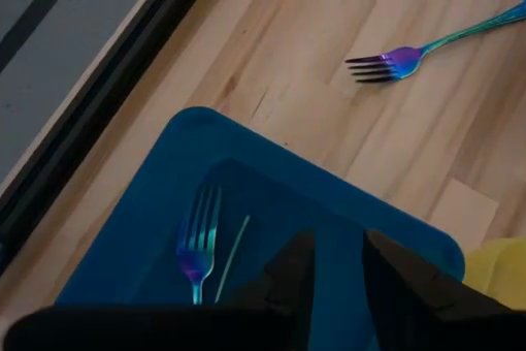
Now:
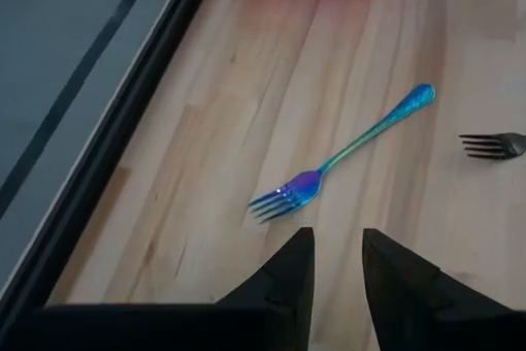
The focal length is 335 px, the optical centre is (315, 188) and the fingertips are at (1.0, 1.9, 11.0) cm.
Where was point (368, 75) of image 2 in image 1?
out of view
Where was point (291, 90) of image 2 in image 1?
out of view
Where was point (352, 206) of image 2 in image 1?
[444, 94]
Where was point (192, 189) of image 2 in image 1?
[284, 32]
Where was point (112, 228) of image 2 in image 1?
[195, 50]
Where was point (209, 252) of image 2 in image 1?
[292, 100]
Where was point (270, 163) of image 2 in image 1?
[371, 28]
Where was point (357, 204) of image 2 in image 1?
[451, 94]
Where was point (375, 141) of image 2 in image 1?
[485, 36]
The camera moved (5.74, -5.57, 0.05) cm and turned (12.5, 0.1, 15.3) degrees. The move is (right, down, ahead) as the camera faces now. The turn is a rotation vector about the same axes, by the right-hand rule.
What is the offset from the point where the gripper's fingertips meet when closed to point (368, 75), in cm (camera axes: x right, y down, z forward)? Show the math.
In image 1: out of view, so can't triangulate
Depth by eye ≈ 32.8 cm
Right of the camera = (x - centre x) * depth / focal length = (368 - 315) * 32.8 / 335 = 5.2 cm
Down from the camera = (y - centre y) * depth / focal length = (75 - 188) * 32.8 / 335 = -11.1 cm
Offset = (right, down, depth) - fingertips = (5.2, -11.1, 32.8) - (1.0, 1.9, 11.0) = (4.2, -13.0, 21.8) cm
Would closing now pinch that exact spot? no
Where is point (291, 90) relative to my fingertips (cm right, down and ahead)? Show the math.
In image 1: out of view, so can't triangulate
Depth by eye ≈ 32.6 cm
Right of the camera = (x - centre x) * depth / focal length = (291 - 315) * 32.6 / 335 = -2.3 cm
Down from the camera = (y - centre y) * depth / focal length = (90 - 188) * 32.6 / 335 = -9.5 cm
Offset = (right, down, depth) - fingertips = (-2.3, -9.5, 32.6) - (1.0, 1.9, 11.0) = (-3.3, -11.4, 21.6) cm
Would closing now pinch that exact spot? no
